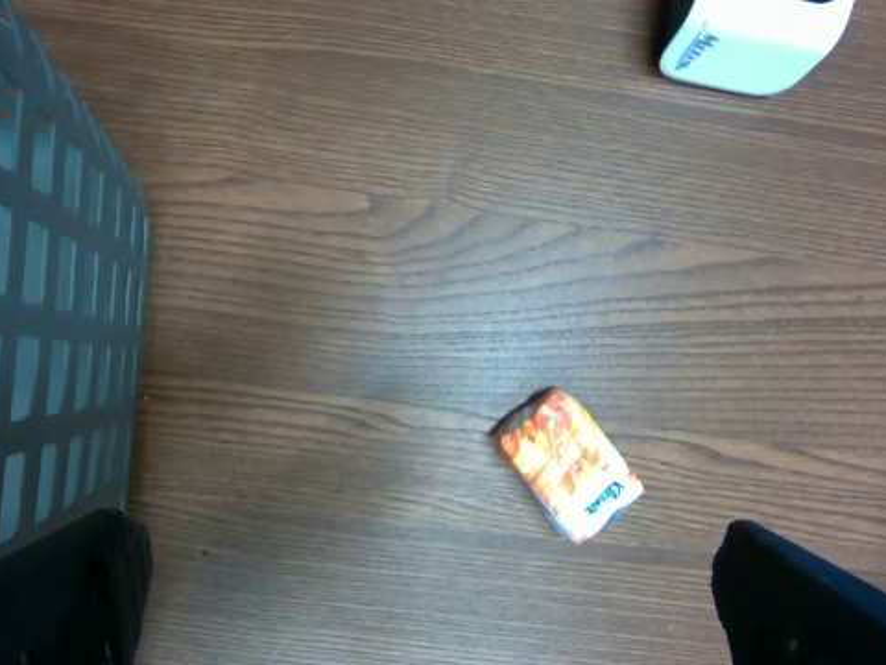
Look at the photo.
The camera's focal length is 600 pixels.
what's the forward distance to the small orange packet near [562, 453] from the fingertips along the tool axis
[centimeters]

Close to 20.3 centimeters.

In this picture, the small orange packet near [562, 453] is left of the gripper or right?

It's right for the small orange packet near [562, 453].

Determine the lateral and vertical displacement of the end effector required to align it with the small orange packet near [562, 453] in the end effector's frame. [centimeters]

Go 7.6 centimeters right and 13.6 centimeters down.

